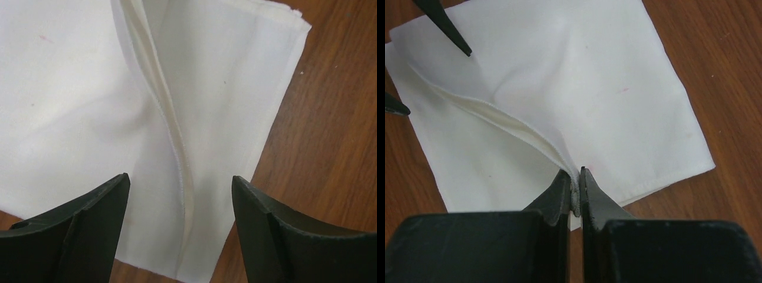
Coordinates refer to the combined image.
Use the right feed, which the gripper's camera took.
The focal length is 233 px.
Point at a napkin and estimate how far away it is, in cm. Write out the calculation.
Pixel: (579, 82)
Endpoints: (424, 152), (664, 51)
Size in pixels = √((664 - 424)² + (152 - 51)²) = 260 px
Actual size ≈ 26.4 cm
Distance from the camera = focal length × actual size / size in pixels = 233 × 26.4 / 260 = 23.7 cm
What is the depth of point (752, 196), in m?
0.226
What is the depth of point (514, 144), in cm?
22.6
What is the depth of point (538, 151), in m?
0.224
